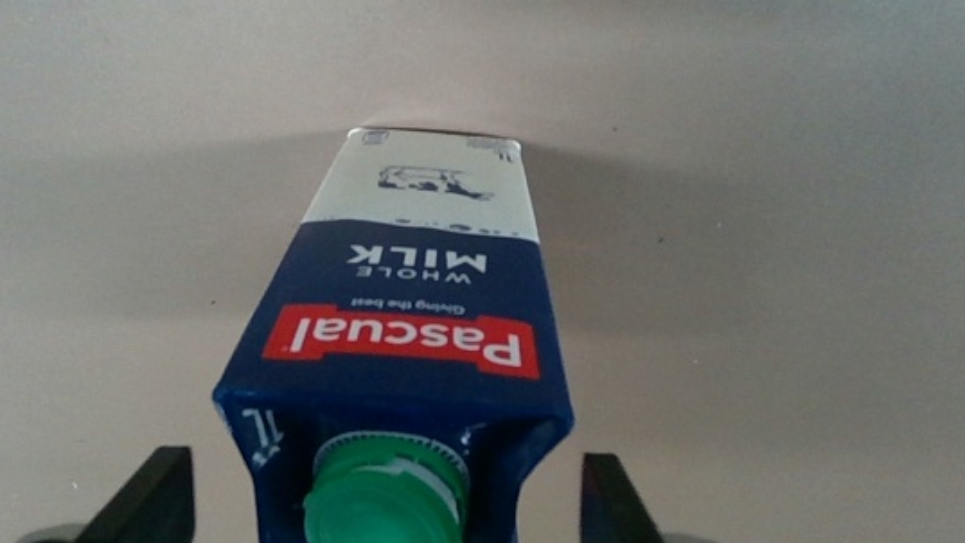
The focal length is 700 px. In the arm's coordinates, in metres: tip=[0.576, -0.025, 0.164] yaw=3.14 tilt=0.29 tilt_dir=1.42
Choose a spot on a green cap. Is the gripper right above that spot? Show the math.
Green cap: pixel (389, 529)
Where the gripper would land: (387, 494)
Gap right in the image ≈ 0.005 m
Gap up in the image ≈ 0.023 m, after correcting for the viewing angle (in raw pixels, the point is below the landing spot)
Image right, in the arm's axes = (cos(yaw), sin(yaw)) = (cos(3.14), sin(3.14)) = (-1.000, 0.002)
Image up, in the arm's axes = (-sin(yaw), cos(yaw)) = (-0.002, -1.000)
Move = gap right · image right + gap up · image up = 0.005 · (-1.000, 0.002) + 0.023 · (-0.002, -1.000) = (-0.005, -0.023) m
Target = tip + move = (0.576, -0.025) + (-0.005, -0.023) = (0.571, -0.048) m
Distance to move = √((-0.005)² + (-0.023)²) = 0.024 m
Lined up (within 0.02 m)? 0.024 ≥ 0.02, so no
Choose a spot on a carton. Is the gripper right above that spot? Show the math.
Carton: pixel (410, 313)
Where the gripper would land: (387, 494)
Gap right in the image ≈ 0.006 m
Gap up in the image ≈ 0.043 m
Image right, in the arm's axes = (cos(yaw), sin(yaw)) = (cos(3.14), sin(3.14)) = (-1.000, 0.002)
Image up, in the arm's axes = (-sin(yaw), cos(yaw)) = (-0.002, -1.000)
Move = gap right · image right + gap up · image up = 0.006 · (-1.000, 0.002) + 0.043 · (-0.002, -1.000) = (-0.006, -0.043) m
Target = tip + move = (0.576, -0.025) + (-0.006, -0.043) = (0.570, -0.068) m
Distance to move = √((-0.006)² + (-0.043)²) = 0.043 m
Lined up (within 0.02 m)? 0.043 ≥ 0.02, so no
